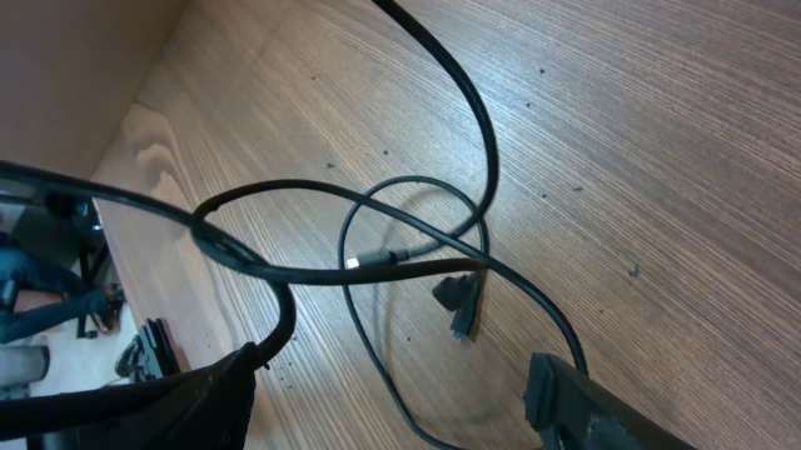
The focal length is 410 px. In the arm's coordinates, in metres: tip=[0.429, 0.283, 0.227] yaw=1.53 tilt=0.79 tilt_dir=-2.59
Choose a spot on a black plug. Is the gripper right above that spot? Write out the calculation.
Black plug: pixel (457, 291)
Spot straight below the gripper: (555, 328)
Offset right in the image ≈ -0.076 m
Offset up in the image ≈ 0.027 m
Image right, in the arm's axes = (cos(yaw), sin(yaw)) = (cos(1.53), sin(1.53)) = (0.041, 0.999)
Image up, in the arm's axes = (-sin(yaw), cos(yaw)) = (-0.999, 0.041)
Move = offset right · image right + offset up · image up = -0.076 · (0.041, 0.999) + 0.027 · (-0.999, 0.041) = (-0.030, -0.075) m
New position = tip + move = (0.429, 0.283) + (-0.030, -0.075) = (0.399, 0.208) m
Distance to move = √((-0.030)² + (-0.075)²) = 0.081 m
Lined up (within 0.02 m)? 0.081 ≥ 0.02, so no
